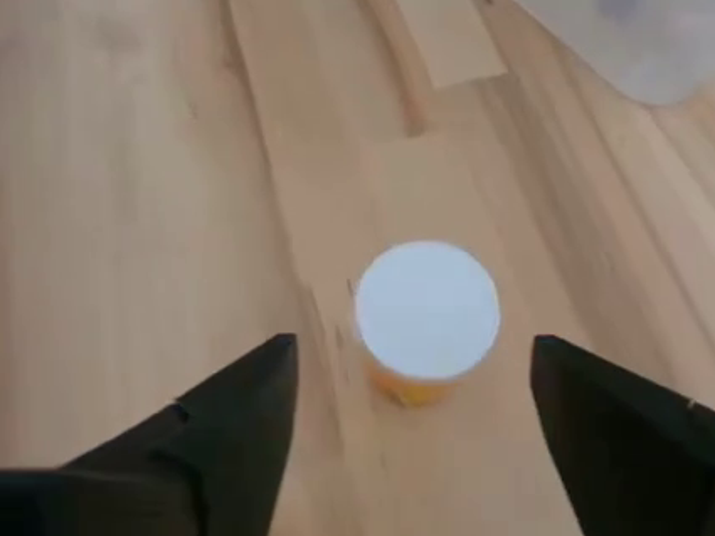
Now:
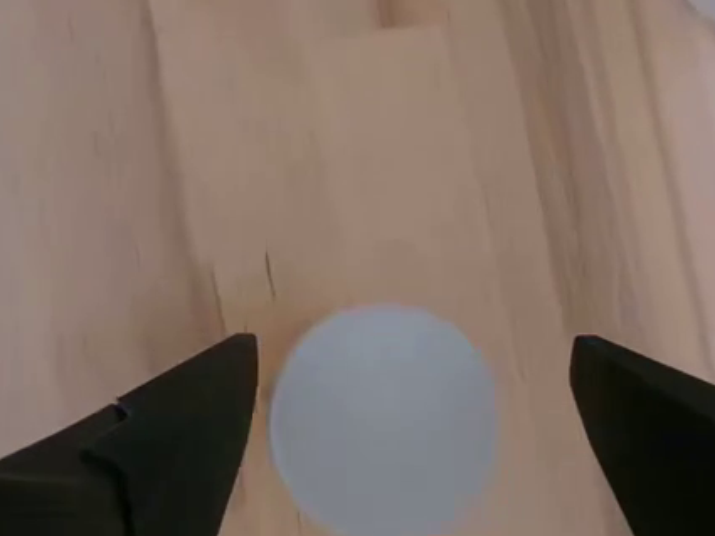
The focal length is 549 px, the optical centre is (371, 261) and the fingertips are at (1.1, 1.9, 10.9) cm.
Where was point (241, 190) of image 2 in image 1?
[327, 239]
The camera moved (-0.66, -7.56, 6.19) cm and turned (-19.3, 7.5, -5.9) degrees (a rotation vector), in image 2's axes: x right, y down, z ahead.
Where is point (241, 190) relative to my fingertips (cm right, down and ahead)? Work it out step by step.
Match in image 1: (327, 239)
Lens distortion: small
With the camera's turn undone = (327, 239) rotated by (19.3, -7.5, 5.9) degrees = (260, 32)
Parallax in y = 32 - 190 = -158 px
Pixels from centre = 32 - 261 = -229 px
Depth = (focal length * move down - pixels from centre * move ahead) / parallax = (549 * (-7.56) - (-229) * 6.19) / (-158) = (-4150.44 - (-1417.51)) / (-158) = -2732.93 / (-158) = 17.3 cm
Right of the camera = (x - centre x) * depth / focal length = (241 - 371) * 17.3 / 549 = -4.1 cm
Down from the camera = (y - centre y) * depth / focal length = (190 - 261) * 17.3 / 549 = -2.2 cm
From the fingertips = (right, down, depth) - fingertips = (-4.1, -2.2, 17.3) - (1.1, 1.9, 10.9) = (-5.2, -4.1, 6.4) cm
Between the fingers? no
